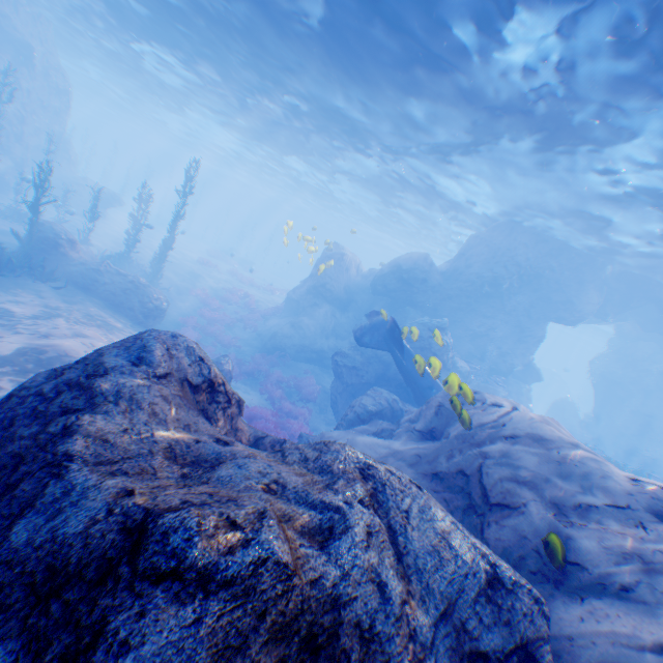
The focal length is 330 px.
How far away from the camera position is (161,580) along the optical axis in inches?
62.7

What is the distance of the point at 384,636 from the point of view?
216 cm

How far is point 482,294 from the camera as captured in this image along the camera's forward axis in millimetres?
22344

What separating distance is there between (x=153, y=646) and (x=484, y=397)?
8273 mm

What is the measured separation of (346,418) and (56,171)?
33.6 m

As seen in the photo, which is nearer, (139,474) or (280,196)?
(139,474)

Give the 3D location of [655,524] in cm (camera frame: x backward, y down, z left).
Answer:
(-418, 244, -409)

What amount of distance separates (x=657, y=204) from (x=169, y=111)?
41847 mm

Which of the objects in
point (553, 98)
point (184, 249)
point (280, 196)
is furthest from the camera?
point (280, 196)

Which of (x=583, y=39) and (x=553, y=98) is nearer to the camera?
(x=583, y=39)

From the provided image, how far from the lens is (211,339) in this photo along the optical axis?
20.6m

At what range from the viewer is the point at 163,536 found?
1757 mm

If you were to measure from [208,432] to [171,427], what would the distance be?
16.7 inches

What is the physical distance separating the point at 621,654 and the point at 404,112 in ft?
56.9

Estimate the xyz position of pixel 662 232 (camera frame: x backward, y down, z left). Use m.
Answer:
(-14.90, -4.45, -14.88)

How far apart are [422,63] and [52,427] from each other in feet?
46.6

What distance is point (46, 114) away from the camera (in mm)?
25922

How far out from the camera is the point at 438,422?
8.14 meters

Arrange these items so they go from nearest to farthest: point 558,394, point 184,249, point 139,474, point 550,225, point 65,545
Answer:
point 65,545 → point 139,474 → point 550,225 → point 184,249 → point 558,394

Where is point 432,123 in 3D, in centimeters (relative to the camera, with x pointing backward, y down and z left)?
(-1469, -920, -448)

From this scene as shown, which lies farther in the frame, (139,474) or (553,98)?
(553,98)

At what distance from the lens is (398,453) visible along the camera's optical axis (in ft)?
23.6

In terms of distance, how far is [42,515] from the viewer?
200 cm
